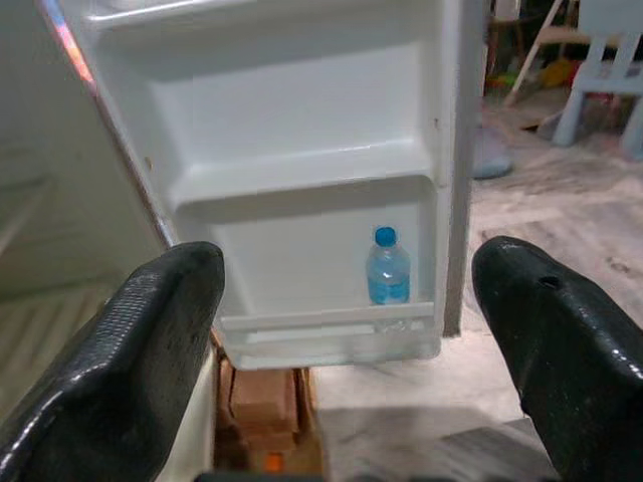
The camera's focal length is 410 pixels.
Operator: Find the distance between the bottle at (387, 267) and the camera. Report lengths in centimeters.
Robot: roughly 55.7 centimeters
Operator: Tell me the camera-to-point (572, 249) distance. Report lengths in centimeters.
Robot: roughly 124.7 centimeters
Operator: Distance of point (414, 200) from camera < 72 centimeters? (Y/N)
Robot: Y
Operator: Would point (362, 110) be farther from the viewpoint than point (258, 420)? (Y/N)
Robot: N
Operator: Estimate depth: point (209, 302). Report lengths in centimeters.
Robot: roughly 9.3 centimeters
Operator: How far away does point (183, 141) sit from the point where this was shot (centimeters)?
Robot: roughly 49.7 centimeters
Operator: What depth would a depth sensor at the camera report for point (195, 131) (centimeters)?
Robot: roughly 49.0 centimeters
